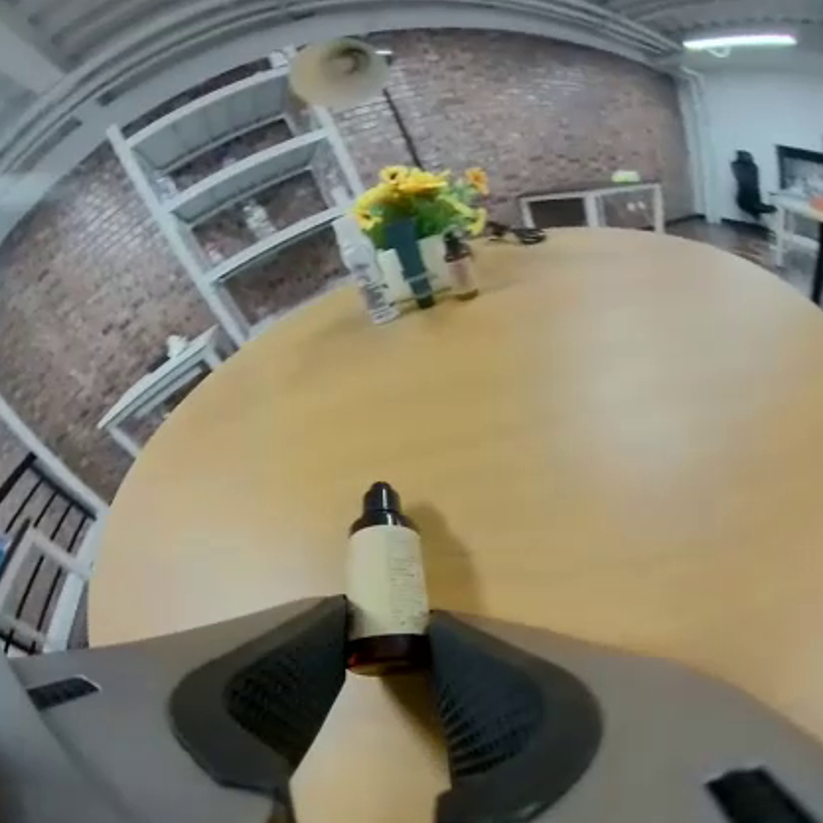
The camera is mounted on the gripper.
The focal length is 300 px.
> will need to grip the bottle at (387, 579), how wide is it
Give it in m. Return JSON.
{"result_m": 0.030}
> So how long's the bottle at (387, 579) in m? Return JSON.
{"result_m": 0.075}
> What's the distance from my viewpoint to the table at (636, 437) in m? Return JSON.
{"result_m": 0.134}
> I want to know how far the bottle at (387, 579) is from the camera. Give it in m. Return JSON.
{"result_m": 0.106}
